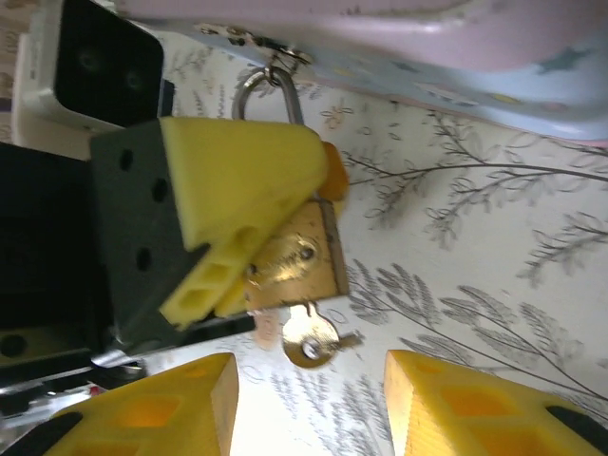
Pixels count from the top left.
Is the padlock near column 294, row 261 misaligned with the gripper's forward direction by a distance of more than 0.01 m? yep
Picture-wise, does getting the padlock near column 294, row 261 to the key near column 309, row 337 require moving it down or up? down
